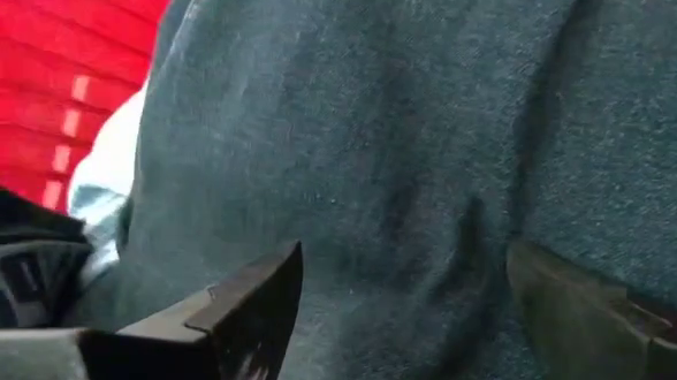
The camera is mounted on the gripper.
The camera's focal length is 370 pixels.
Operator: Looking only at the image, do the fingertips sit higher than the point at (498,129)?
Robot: no
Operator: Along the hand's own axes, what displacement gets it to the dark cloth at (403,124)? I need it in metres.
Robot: 0.002 to the left, 0.036 up, 0.019 forward
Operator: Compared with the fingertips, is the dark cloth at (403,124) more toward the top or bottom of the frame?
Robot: top
